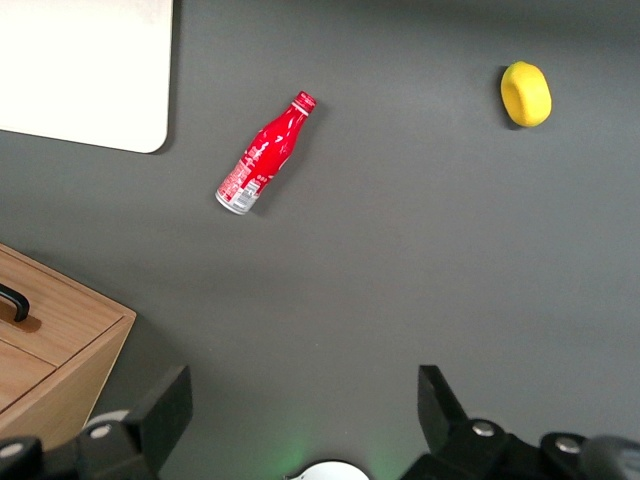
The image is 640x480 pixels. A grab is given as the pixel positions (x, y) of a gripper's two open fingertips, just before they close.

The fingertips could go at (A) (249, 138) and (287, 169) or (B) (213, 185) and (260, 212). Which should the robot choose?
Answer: A

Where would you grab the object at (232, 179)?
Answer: [[248, 135], [290, 168]]

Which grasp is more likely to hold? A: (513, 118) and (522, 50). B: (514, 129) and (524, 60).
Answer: B

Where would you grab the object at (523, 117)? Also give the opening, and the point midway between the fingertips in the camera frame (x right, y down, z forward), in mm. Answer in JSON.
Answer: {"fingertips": [[508, 127], [539, 67]], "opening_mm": 85, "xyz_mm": [274, -196, 524]}

